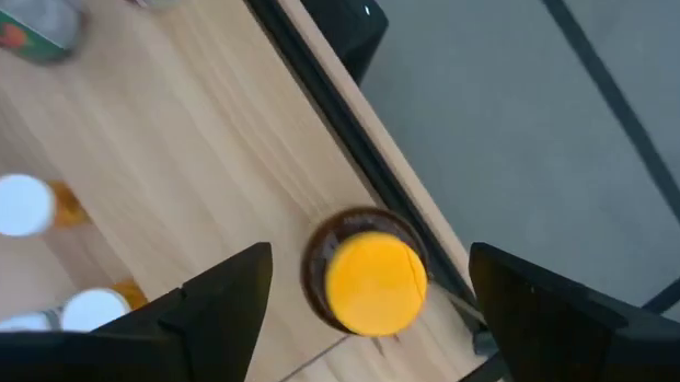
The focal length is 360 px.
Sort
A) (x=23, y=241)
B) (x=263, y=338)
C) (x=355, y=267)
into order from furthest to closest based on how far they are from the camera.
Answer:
1. (x=23, y=241)
2. (x=263, y=338)
3. (x=355, y=267)

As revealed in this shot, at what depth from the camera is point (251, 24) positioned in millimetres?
296

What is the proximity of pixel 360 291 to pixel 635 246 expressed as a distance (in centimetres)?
148.2

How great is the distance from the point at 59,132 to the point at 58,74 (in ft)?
0.15

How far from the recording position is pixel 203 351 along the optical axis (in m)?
0.06

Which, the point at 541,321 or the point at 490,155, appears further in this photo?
the point at 490,155

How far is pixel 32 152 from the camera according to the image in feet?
1.06

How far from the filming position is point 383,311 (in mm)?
164

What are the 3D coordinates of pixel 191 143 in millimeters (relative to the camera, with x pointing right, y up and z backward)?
(-122, 39, -292)

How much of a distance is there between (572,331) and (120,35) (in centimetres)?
35.1

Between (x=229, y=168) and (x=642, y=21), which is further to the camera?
(x=642, y=21)

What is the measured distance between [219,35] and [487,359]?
387 millimetres

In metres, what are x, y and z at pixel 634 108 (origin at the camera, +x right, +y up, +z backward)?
(1.034, 0.288, -1.230)

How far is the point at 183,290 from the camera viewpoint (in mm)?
72

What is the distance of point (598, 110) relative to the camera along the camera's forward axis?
1.22m

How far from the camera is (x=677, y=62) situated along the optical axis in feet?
4.08

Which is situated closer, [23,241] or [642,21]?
[23,241]

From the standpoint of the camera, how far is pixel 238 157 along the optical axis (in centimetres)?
29.5

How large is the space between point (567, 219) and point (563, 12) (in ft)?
2.35

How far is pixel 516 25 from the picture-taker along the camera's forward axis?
1207 mm

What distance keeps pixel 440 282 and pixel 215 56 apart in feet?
0.94

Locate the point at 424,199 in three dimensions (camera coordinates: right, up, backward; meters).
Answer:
(0.081, -0.009, -0.342)

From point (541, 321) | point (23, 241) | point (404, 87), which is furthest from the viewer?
point (404, 87)
